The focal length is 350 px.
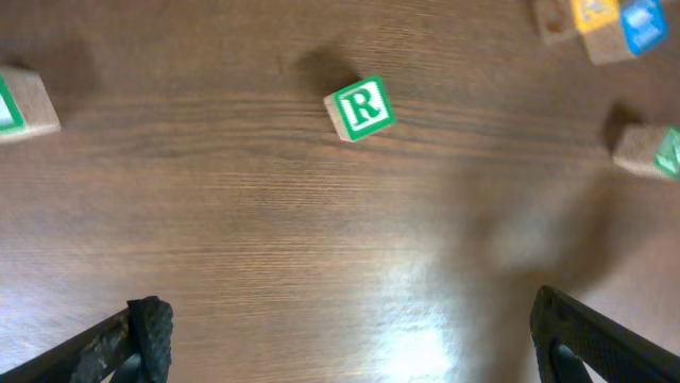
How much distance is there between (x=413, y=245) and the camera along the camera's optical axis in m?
0.258

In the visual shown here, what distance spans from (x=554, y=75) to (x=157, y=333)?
0.966ft

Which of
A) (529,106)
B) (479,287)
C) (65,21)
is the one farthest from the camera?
(479,287)

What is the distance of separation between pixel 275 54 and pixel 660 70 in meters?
0.305

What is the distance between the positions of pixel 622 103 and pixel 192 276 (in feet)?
1.152

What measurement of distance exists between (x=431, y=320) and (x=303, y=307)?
0.344ft

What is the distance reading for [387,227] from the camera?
0.823ft

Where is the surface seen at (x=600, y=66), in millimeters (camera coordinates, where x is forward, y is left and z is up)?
(263, -201, 97)

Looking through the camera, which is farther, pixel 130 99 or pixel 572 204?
pixel 572 204

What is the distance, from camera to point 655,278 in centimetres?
31.8

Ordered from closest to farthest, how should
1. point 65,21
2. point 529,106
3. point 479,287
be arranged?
point 65,21 → point 529,106 → point 479,287

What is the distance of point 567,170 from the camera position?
275 mm

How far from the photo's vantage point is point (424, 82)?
9.30 inches

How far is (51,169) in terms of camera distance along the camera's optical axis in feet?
0.653

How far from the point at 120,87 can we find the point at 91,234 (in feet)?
0.299

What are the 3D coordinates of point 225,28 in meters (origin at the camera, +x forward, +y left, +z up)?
(0.205, 0.068, 0.098)

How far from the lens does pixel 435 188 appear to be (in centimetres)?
25.3

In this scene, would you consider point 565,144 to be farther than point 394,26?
Yes

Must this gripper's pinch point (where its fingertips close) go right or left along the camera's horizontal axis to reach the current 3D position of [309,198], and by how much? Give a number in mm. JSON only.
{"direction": "left", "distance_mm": 20}

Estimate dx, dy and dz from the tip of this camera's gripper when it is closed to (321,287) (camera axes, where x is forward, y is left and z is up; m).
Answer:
(0.154, 0.013, -0.035)

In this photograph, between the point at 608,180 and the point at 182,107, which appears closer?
the point at 182,107

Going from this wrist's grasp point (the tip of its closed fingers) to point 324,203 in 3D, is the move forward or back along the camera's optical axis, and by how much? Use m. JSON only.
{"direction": "forward", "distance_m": 0.143}

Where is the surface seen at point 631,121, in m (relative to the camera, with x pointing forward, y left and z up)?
(0.279, -0.238, 0.058)

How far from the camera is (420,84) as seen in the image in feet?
0.774

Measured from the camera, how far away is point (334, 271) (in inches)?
9.80

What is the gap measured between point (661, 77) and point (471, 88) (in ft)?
0.562

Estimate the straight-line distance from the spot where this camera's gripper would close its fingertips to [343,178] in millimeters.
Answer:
148
